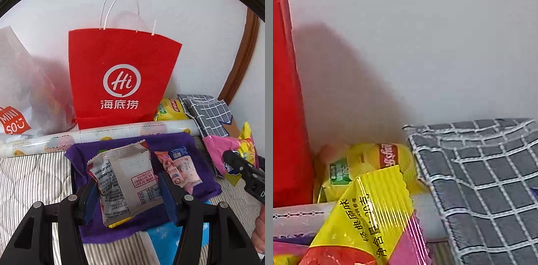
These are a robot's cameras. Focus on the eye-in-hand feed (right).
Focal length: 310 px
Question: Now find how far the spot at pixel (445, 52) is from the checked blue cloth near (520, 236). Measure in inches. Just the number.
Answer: 10.5

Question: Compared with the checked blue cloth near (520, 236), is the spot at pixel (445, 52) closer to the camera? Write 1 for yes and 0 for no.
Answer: 0

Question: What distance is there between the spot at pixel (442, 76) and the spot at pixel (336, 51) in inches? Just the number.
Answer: 6.2

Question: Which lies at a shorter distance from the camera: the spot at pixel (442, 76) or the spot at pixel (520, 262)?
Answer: spot at pixel (520, 262)

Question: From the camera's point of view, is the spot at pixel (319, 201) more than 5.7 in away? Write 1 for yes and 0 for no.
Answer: 1

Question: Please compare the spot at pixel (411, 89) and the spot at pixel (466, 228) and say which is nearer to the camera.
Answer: spot at pixel (466, 228)

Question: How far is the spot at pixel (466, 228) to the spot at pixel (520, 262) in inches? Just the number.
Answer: 3.1

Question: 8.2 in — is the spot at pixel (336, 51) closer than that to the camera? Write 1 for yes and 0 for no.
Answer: 0

